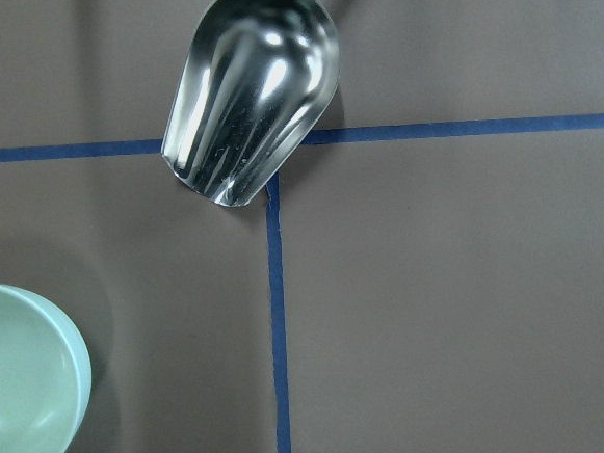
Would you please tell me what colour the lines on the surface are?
They are blue.

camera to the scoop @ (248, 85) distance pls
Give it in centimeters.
Roughly 31.7 centimetres.

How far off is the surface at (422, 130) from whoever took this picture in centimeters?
Roughly 33.7 centimetres.

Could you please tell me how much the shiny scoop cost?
Sorry, I can't tell its price.

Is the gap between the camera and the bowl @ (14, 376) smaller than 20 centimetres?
No.

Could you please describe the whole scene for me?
A shiny metal scoop is near the top of the view, above a plain greyish-brown surface marked with blue lines. Part of a pale, rounded container is visible at the lower left. The right side of the surface is mostly empty.

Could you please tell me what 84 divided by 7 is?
84 divided by 7 is 12.

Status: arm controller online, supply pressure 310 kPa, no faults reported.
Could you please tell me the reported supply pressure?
It is 310 kPa.

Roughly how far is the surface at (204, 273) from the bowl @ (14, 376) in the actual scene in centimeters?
Roughly 16.0 centimetres.

